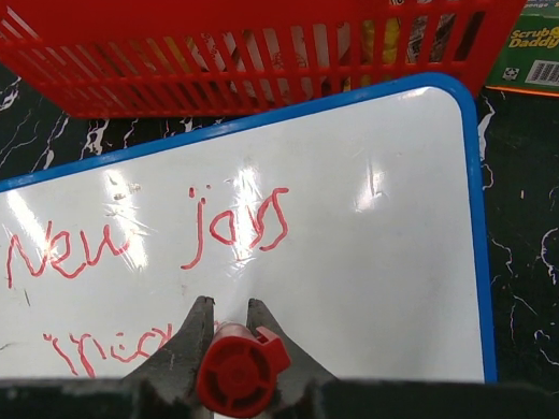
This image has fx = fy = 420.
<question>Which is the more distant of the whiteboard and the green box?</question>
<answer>The green box</answer>
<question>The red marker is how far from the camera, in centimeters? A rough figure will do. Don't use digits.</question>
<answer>Eight centimetres</answer>
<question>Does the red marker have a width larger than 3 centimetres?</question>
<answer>No</answer>
